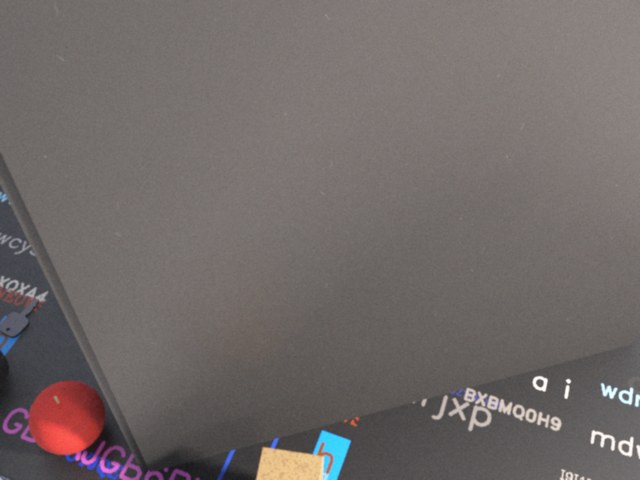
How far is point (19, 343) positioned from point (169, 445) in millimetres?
227

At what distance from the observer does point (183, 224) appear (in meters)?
0.409

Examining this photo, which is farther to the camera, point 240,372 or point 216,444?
point 216,444

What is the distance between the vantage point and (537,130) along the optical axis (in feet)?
1.425

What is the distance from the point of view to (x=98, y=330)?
0.464 metres

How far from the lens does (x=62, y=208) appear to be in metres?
0.373

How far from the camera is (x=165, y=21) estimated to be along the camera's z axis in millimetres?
307

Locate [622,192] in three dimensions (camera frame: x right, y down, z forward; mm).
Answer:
(221, -35, 515)

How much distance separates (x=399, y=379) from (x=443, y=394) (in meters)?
0.079

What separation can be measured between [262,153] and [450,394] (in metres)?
0.417

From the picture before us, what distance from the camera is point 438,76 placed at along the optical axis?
37.7cm

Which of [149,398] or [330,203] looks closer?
[330,203]

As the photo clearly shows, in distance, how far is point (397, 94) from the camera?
1.240 feet

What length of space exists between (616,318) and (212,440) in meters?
0.403

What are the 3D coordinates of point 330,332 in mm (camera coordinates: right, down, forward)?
(8, 72, 552)

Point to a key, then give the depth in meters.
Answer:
(17, 322), 0.750 meters

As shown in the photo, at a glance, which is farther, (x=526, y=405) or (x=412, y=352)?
(x=526, y=405)

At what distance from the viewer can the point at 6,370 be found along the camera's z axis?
28.04 inches
